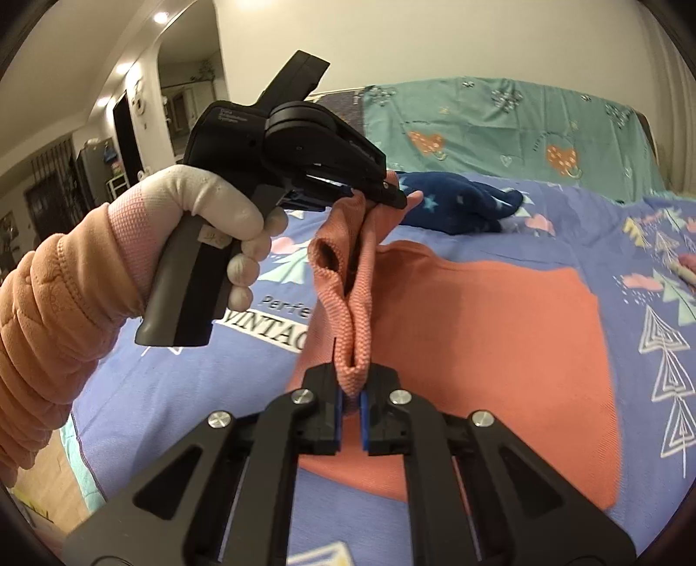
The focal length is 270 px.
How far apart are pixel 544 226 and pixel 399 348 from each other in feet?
1.715

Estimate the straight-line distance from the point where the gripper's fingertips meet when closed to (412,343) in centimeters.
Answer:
10.4

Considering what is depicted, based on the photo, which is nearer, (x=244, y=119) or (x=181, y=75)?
(x=244, y=119)

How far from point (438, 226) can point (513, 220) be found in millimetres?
265

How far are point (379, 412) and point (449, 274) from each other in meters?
0.241

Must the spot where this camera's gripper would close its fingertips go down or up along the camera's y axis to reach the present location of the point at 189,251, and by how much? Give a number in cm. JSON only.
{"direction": "up", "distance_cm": 4.9}

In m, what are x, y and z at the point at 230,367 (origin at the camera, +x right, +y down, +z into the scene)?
(-0.118, 0.091, 0.240)

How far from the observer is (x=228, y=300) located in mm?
133

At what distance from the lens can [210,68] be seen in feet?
8.599

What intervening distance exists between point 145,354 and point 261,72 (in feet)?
5.924

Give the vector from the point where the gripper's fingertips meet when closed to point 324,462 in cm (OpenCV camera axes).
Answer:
(-1.6, 7.9, 0.8)

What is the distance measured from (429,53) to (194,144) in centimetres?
134.9

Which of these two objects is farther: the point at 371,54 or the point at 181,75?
the point at 181,75

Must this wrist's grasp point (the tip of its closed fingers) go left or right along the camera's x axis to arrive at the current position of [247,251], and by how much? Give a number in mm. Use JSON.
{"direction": "left", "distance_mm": 55}

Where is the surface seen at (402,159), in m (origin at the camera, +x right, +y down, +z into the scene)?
(0.227, -0.489, 1.030)

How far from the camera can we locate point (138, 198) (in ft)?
0.309

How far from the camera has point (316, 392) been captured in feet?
0.279

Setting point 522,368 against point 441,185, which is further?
point 441,185

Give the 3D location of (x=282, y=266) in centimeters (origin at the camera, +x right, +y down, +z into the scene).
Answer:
(-9.9, -1.5, 39.4)

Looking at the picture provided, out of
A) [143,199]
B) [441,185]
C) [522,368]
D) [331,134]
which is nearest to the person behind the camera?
[143,199]

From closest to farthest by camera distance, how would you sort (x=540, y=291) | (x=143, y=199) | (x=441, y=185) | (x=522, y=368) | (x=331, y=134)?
(x=143, y=199)
(x=331, y=134)
(x=522, y=368)
(x=540, y=291)
(x=441, y=185)

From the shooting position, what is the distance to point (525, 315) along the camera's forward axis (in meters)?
0.222

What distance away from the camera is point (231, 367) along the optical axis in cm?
24.0

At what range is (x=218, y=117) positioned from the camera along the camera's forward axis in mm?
103

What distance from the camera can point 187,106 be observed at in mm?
2823

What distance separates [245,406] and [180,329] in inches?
4.82

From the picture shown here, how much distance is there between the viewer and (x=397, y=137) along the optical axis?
103.2 centimetres
